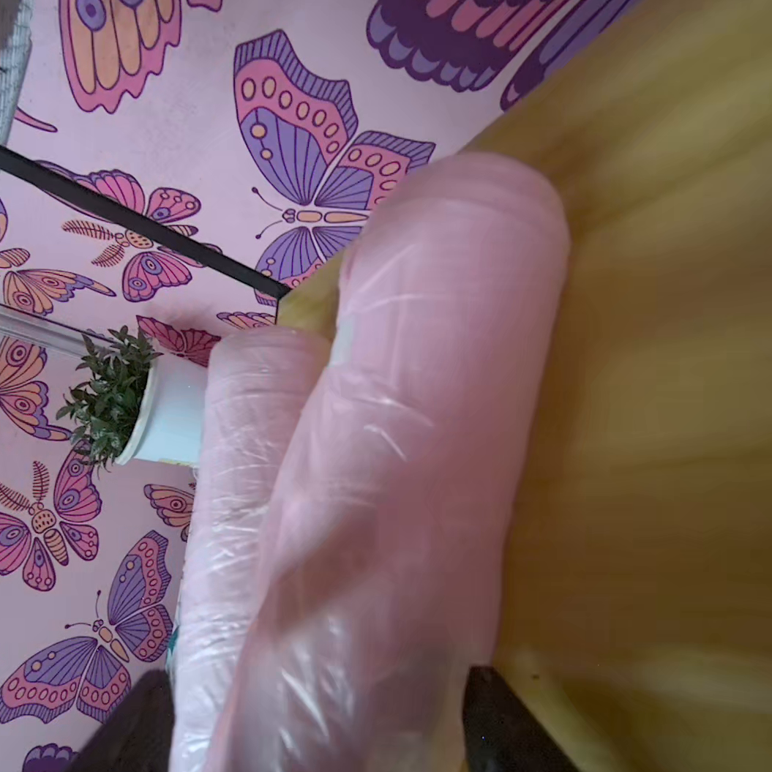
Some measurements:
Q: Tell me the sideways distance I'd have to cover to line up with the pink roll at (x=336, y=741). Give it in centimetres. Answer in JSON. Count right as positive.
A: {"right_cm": 0.3}
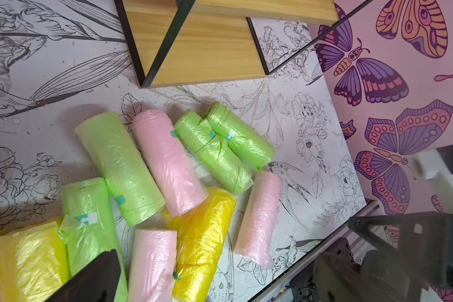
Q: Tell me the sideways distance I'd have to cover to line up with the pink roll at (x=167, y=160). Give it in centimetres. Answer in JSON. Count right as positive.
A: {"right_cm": -7.0}
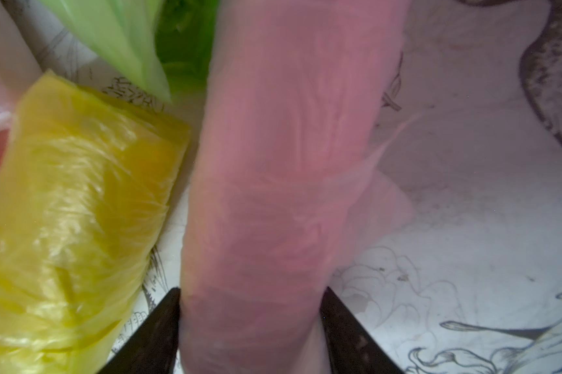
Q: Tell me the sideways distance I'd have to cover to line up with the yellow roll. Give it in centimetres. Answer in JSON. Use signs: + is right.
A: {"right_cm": -6.3}
